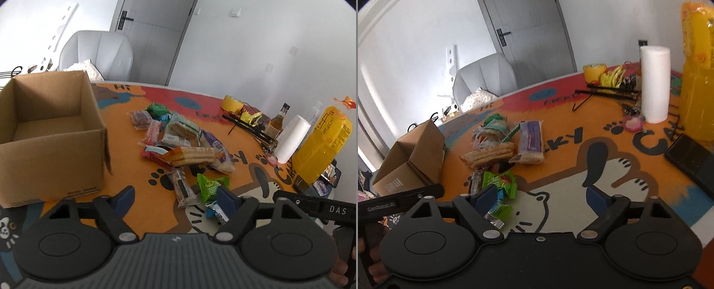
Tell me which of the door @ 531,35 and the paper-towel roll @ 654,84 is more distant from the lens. That's the door.
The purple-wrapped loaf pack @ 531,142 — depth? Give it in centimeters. Looks like 28.4 cm.
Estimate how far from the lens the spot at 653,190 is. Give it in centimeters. The camera is 18.1 cm from the spot at 653,190.
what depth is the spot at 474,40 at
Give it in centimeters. Depth: 156.2 cm.
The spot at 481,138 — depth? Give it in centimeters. About 36.0 cm.
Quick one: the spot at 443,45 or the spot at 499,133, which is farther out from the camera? That's the spot at 443,45.
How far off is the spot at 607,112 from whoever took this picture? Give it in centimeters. 34.6 cm, roughly.
